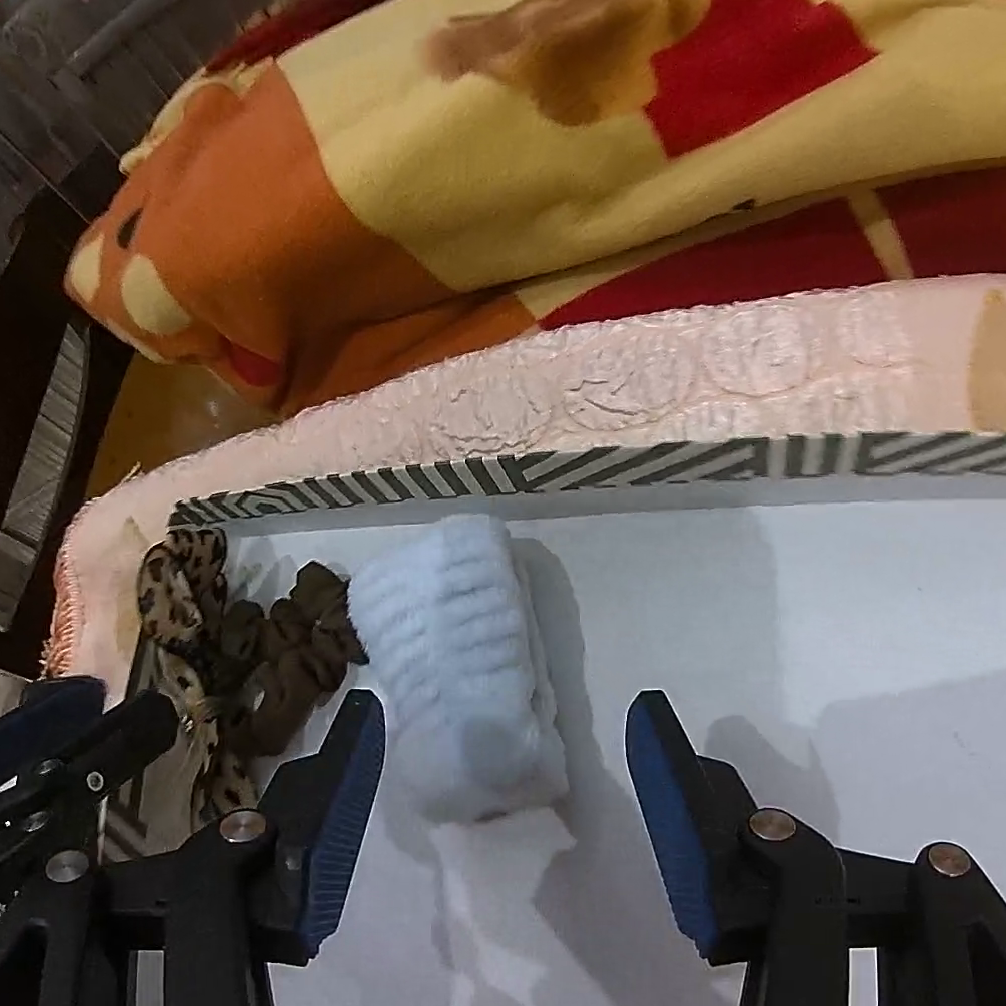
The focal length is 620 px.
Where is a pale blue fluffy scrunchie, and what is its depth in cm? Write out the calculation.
Location: (460, 642)
Edges: (420, 526), (493, 816)
Size in pixels = sqrt((493 - 420)^2 + (816 - 526)^2) = 299 px
Real size ≈ 8.2 cm
Depth = focal length * real size / size in pixels = 620 * 8.2 / 299 = 17.0 cm
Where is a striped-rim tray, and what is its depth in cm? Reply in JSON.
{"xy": [791, 461], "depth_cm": 15.3}
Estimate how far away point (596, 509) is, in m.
0.191
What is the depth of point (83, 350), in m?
0.453
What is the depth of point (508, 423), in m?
0.197
